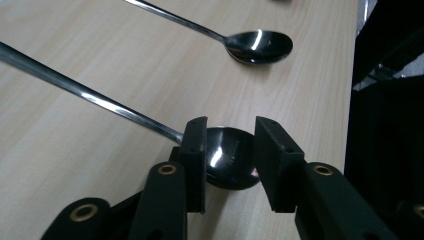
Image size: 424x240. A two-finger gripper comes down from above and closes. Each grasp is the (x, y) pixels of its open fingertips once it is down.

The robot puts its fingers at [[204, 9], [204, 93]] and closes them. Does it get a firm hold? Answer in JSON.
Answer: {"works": false, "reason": "misses"}

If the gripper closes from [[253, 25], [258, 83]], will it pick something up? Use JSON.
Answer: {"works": true}

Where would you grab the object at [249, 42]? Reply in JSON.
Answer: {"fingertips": [[259, 17], [271, 98]]}

